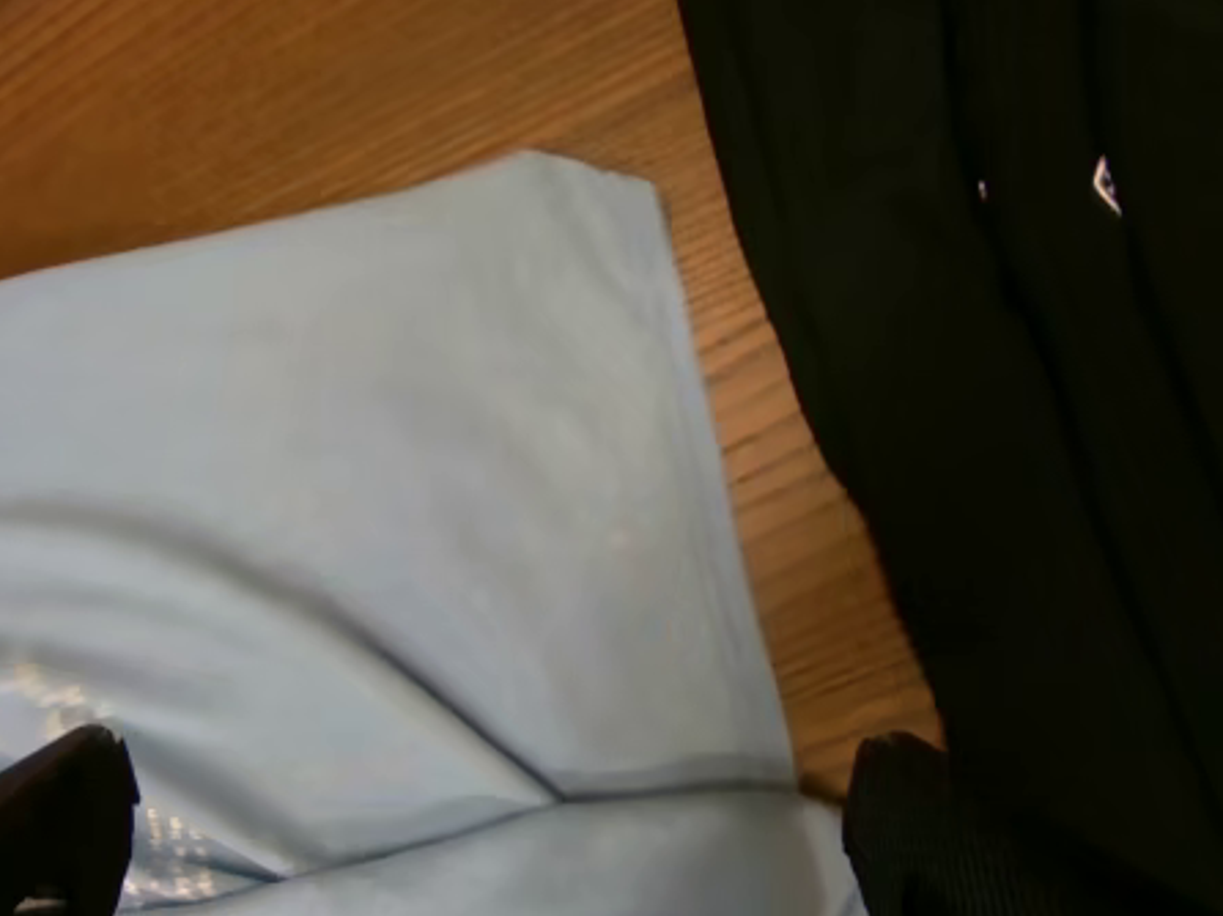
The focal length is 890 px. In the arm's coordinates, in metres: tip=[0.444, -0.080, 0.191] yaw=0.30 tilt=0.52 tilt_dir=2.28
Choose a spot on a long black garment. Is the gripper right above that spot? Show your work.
Long black garment: pixel (1084, 374)
Spot straight below the gripper: (629, 589)
Gap right in the picture ≈ 0.123 m
Gap up in the picture ≈ 0.062 m
Picture right, in the arm's axes = (cos(yaw), sin(yaw)) = (cos(0.30), sin(0.30)) = (0.955, 0.296)
Picture up, in the arm's axes = (-sin(yaw), cos(yaw)) = (-0.296, 0.955)
Move = gap right × picture right + gap up × picture up = 0.123 × (0.955, 0.296) + 0.062 × (-0.296, 0.955) = (0.099, 0.096) m
Goal = tip + move = (0.444, -0.080) + (0.099, 0.096) = (0.543, 0.016) m
Distance to move = √(0.099² + 0.096²) = 0.138 m
Lined up (within 0.02 m)? 0.138 ≥ 0.02, so no
